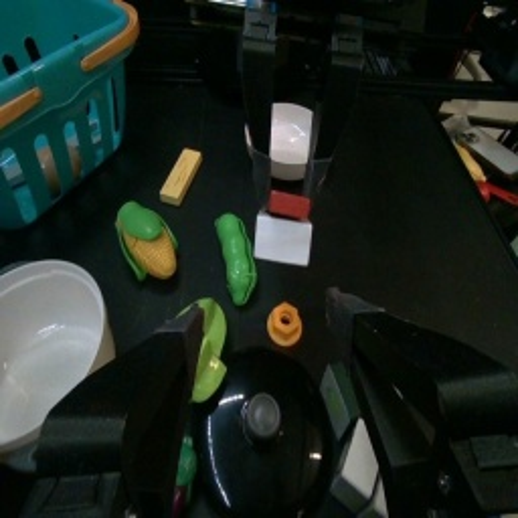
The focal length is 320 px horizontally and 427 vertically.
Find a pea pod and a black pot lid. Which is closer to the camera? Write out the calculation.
Pea pod: pixel (235, 260), depth ≈ 31.9 cm
Black pot lid: pixel (253, 415), depth ≈ 23.8 cm
Depths: 23.8 < 31.9
Closer: black pot lid
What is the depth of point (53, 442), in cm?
6.9
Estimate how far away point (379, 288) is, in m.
0.34
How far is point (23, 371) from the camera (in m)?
0.27
